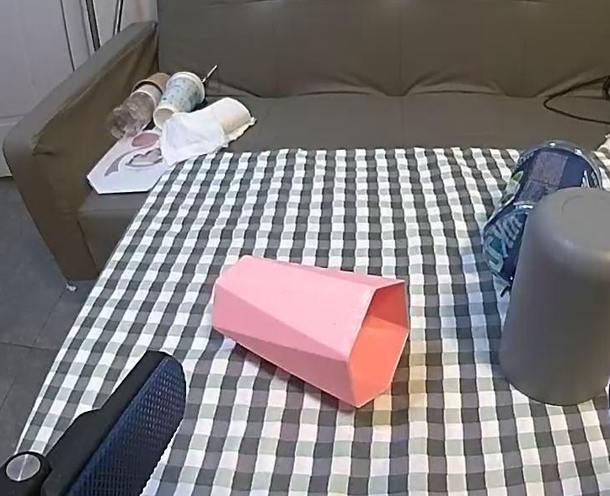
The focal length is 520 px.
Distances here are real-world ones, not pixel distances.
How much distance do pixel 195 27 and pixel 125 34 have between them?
0.183 metres

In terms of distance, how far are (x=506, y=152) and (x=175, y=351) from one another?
13.85 inches

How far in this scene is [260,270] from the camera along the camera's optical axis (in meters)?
0.282

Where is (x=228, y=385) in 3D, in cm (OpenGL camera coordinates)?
(-4.4, -7.6, -28.3)

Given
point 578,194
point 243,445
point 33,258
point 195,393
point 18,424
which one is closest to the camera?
point 578,194

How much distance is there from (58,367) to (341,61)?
0.998m

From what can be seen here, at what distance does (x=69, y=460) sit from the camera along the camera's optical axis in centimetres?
7.7

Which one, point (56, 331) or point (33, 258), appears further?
point (33, 258)

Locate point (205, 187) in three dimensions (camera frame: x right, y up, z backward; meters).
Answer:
(-0.091, 0.053, -0.463)

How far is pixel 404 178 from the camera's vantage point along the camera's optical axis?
0.445 metres

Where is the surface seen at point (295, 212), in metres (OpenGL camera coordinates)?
(-0.008, 0.028, -0.417)

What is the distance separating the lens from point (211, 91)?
1.170 metres

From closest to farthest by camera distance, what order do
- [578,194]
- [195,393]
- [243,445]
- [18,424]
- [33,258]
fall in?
[578,194]
[243,445]
[195,393]
[18,424]
[33,258]

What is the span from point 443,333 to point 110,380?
0.662ft

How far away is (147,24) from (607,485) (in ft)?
4.284

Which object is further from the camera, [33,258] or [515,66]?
[33,258]

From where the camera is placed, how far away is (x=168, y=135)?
98.5 centimetres

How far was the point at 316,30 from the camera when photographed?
1.106 metres

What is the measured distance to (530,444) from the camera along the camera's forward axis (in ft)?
0.756

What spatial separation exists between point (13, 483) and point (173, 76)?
1127 mm

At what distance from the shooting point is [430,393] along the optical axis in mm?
266

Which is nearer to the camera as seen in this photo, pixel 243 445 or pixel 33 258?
pixel 243 445

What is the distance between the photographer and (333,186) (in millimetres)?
442
